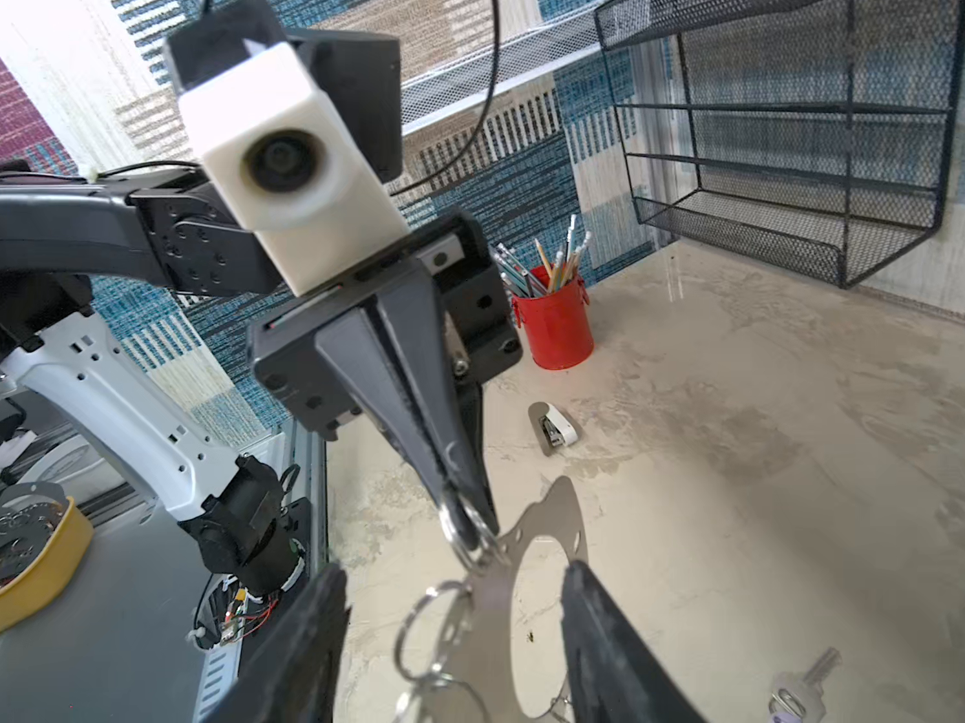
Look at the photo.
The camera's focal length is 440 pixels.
**Question:** Tell the distance of the fingers tips to the small white stapler at (554, 426).
**Answer:** I'd put it at 43.9 centimeters.

**Question:** what in-plane offset gets the end effector aligned with the keys at (798, 690) in the wrist cam view
**Answer:** Jog 22.2 centimeters right and 23.3 centimeters down.

**Question:** Quick check: fingertips to the keys at (798, 690), along the approach axis, how far?
**Answer:** 9.5 centimeters ahead.

